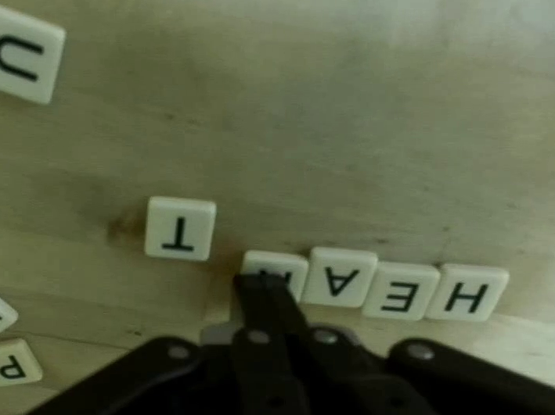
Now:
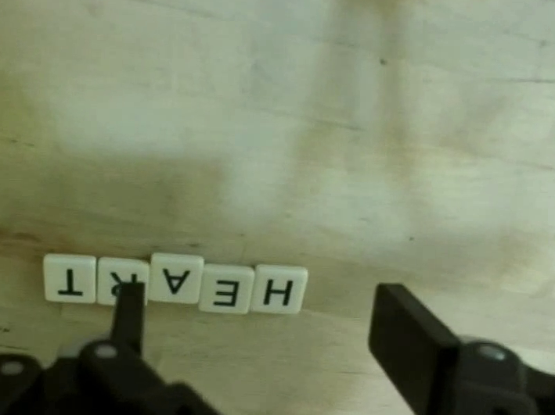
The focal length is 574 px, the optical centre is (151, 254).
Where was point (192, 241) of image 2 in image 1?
[381, 236]
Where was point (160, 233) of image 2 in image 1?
[341, 226]
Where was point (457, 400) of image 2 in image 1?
on the gripper
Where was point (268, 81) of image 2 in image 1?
[527, 32]
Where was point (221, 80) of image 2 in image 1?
[462, 33]
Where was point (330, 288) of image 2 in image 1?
[548, 292]
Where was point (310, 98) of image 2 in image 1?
out of view
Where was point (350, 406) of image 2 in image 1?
out of view
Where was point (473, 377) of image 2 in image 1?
on the gripper
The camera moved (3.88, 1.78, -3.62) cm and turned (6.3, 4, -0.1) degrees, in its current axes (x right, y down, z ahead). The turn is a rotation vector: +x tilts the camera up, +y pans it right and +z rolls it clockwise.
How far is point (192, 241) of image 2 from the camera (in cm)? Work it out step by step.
Match in image 1: (381, 236)
Lens distortion: small
Without the rotation = (381, 236) rotated by (-6.3, -4, 0.1) degrees = (336, 299)
Parallax in x = 336 - 192 = 144 px
Pixels from centre = 336 - 151 = 185 px
Depth = (focal length * move right - pixels from centre * move ahead) / parallax = (574 * 3.88 - 185 * (-3.62)) / 144 = (2227.12 - (-669.7)) / 144 = 2896.82 / 144 = 20.1 cm
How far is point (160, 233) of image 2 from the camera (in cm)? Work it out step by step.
Match in image 1: (341, 226)
Lens distortion: small
Without the rotation = (341, 226) rotated by (-6.3, -4, 0.1) degrees = (298, 289)
Parallax in x = 298 - 160 = 138 px
Pixels from centre = 298 - 151 = 147 px
Depth = (focal length * move right - pixels from centre * move ahead) / parallax = (574 * 3.88 - 147 * (-3.62)) / 138 = (2227.12 - (-532.14)) / 138 = 2759.26 / 138 = 20.0 cm
